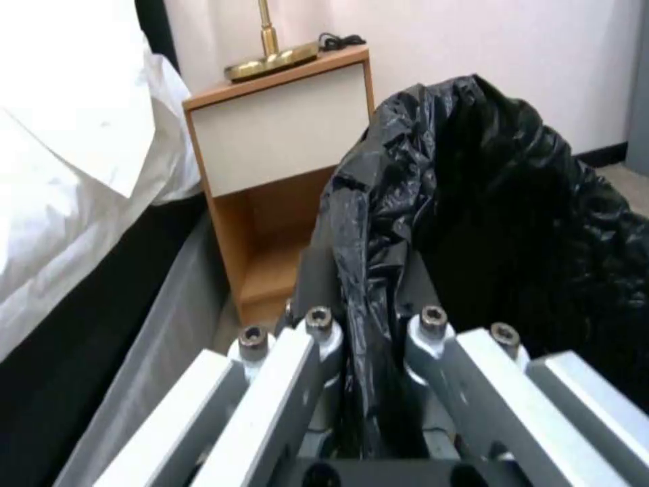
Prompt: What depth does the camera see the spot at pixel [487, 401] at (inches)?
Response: 2.6 in

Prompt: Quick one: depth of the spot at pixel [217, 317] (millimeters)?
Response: 880 mm

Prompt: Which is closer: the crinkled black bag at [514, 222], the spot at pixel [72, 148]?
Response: The crinkled black bag at [514, 222]

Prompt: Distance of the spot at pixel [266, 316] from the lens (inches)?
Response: 33.9 in

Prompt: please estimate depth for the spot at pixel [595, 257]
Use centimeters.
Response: 19.2 cm

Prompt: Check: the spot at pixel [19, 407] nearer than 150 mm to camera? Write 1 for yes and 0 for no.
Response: 0

